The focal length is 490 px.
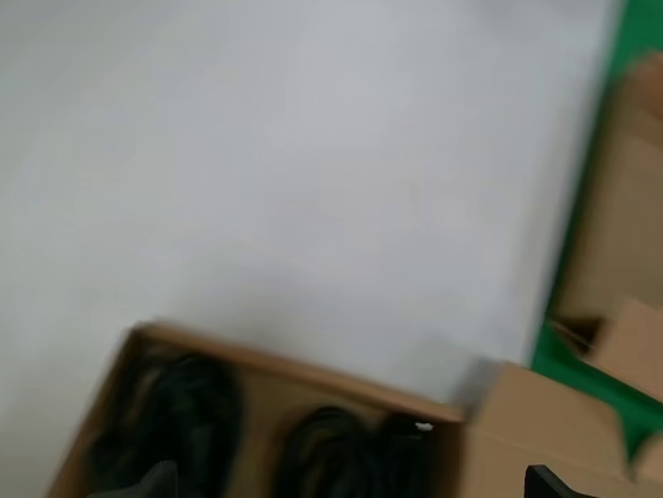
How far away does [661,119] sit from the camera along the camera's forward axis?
45.0cm

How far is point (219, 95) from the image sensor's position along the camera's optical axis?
0.331 metres

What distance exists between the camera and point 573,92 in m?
0.425

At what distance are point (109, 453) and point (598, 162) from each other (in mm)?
398

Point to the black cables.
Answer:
(350, 469)

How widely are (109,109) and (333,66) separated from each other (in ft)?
0.519

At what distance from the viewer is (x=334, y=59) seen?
363 millimetres

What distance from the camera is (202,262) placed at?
30.1cm

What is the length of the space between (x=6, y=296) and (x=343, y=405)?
204 mm

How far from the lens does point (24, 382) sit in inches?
10.18

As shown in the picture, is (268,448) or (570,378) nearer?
(268,448)

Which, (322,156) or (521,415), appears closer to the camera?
(521,415)

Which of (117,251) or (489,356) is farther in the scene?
(489,356)

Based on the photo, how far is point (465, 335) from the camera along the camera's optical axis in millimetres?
338

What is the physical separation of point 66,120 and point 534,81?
35.7 centimetres

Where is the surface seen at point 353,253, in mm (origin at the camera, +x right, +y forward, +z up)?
(14, 329, -4)

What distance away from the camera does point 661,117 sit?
45.0cm

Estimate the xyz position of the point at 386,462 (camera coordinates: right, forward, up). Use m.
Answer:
(0.032, 0.276, -0.122)
